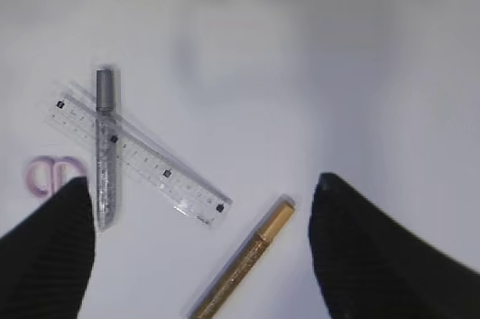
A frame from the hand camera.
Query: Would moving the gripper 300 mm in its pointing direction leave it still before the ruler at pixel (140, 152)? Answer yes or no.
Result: No
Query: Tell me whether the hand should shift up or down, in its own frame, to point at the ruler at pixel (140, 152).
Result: Down
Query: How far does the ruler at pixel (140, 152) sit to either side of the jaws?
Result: 4.4 cm to the left
